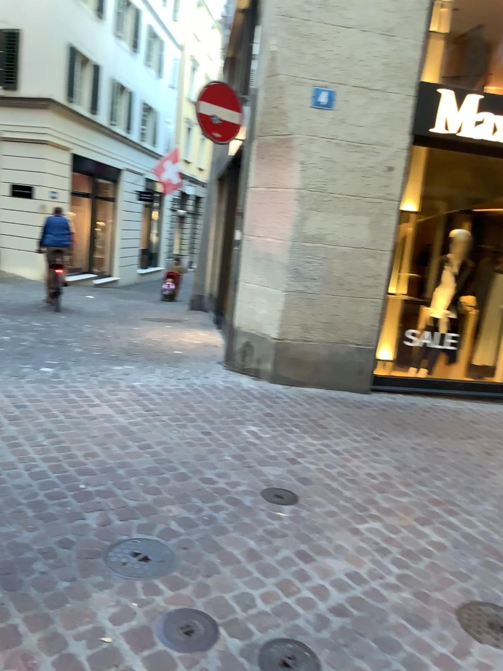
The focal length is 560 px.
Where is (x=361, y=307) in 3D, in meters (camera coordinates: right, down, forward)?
(0.98, -0.19, 4.93)

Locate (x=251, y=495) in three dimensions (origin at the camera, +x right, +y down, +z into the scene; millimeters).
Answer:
(5, 857, 2857)

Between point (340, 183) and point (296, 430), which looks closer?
point (296, 430)

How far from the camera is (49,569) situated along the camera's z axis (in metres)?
2.02

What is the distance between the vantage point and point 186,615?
6.22 feet

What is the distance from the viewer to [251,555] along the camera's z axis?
2311 millimetres

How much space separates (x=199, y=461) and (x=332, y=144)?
2990mm

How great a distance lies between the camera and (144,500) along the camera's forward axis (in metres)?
2.61

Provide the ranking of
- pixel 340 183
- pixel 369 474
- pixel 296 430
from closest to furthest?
1. pixel 369 474
2. pixel 296 430
3. pixel 340 183

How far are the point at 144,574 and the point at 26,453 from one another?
118 centimetres

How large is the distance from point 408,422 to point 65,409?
106 inches

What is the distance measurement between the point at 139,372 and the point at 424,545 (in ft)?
9.27

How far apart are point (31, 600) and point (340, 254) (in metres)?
3.72

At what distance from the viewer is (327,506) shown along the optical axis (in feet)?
9.47

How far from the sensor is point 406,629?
2002 millimetres

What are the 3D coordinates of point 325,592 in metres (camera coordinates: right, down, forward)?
(0.29, 1.02, 2.15)

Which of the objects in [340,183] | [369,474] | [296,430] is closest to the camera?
[369,474]

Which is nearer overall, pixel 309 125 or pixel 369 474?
pixel 369 474

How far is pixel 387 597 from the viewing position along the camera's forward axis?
7.16 feet

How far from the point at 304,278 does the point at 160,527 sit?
9.92 feet

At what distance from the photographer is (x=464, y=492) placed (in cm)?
335

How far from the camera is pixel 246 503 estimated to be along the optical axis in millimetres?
2758
